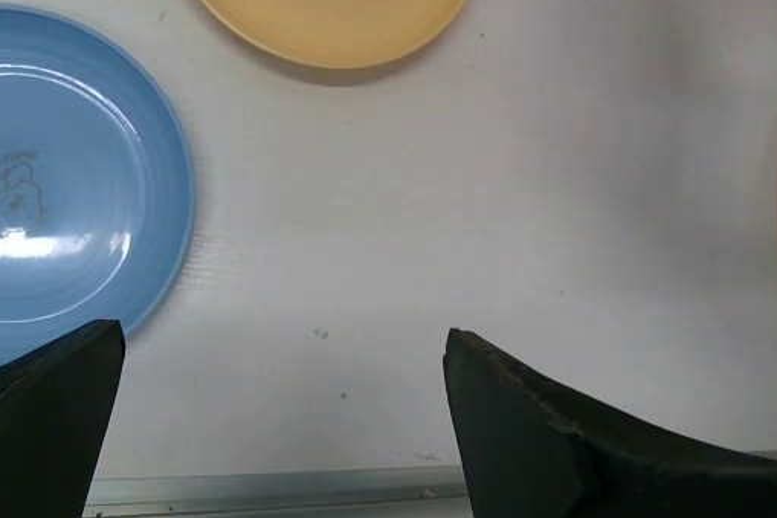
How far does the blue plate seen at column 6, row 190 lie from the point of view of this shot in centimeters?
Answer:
32.7 centimeters
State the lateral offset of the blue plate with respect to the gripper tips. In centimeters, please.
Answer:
15.8 centimeters to the left
